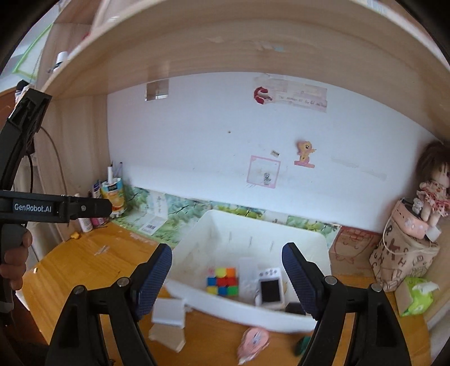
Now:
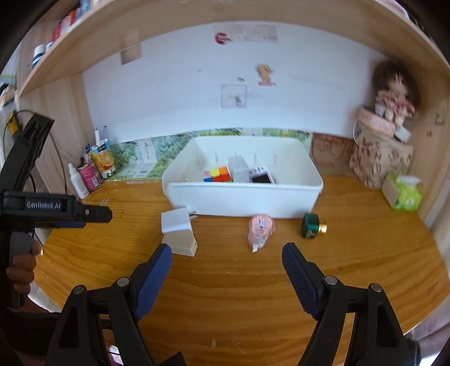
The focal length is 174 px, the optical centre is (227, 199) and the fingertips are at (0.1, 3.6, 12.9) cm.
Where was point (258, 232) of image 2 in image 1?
[249, 348]
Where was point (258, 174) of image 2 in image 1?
[268, 278]
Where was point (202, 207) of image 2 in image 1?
[199, 303]
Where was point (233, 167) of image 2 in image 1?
[242, 269]
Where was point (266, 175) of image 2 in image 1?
[277, 281]
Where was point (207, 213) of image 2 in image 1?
[204, 310]
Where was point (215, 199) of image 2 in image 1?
[214, 302]
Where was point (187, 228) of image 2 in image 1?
[179, 324]
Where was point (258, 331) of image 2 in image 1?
out of view
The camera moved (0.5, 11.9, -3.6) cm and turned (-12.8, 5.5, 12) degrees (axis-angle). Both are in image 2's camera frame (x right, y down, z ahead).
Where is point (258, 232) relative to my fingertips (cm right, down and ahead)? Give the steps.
Same point in image 1: (249, 348)
Lens distortion: too large to triangulate
Depth ≈ 28.5 cm
Right of the camera = (x - centre x) · depth / focal length = (258 - 227) · 28.5 / 174 = 5.1 cm
Down from the camera = (y - centre y) · depth / focal length = (232 - 199) · 28.5 / 174 = 5.4 cm
From the fingertips = (right, down, depth) - fingertips = (5.1, 5.4, 28.5) - (0.1, 3.6, 12.9) = (5.0, 1.8, 15.6) cm
Between the fingers? no
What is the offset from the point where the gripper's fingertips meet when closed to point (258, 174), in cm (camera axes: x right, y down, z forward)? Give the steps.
Same point in image 1: (268, 278)
Lens distortion: too large to triangulate
Depth ≈ 36.9 cm
Right of the camera = (x - centre x) · depth / focal length = (258 - 227) · 36.9 / 174 = 6.6 cm
Down from the camera = (y - centre y) · depth / focal length = (174 - 199) · 36.9 / 174 = -5.3 cm
From the fingertips = (right, down, depth) - fingertips = (6.6, -5.3, 36.9) - (0.1, 3.6, 12.9) = (6.5, -8.9, 24.0) cm
Between the fingers? no
